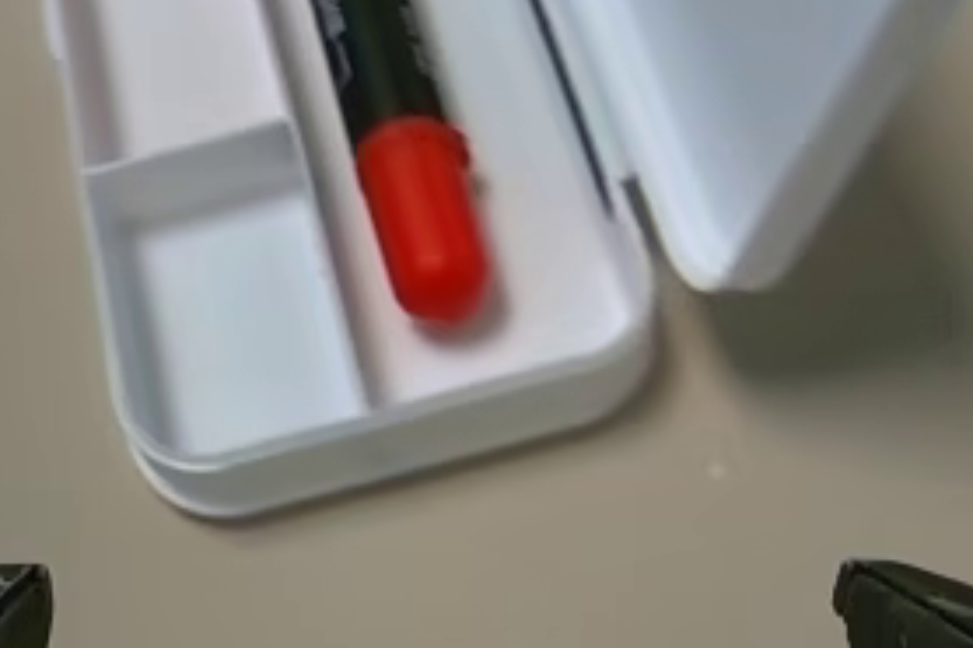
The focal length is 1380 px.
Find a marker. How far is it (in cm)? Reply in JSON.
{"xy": [414, 166], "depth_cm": 22.1}
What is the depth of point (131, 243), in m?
0.24
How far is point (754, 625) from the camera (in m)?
0.20
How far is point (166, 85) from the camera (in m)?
0.25
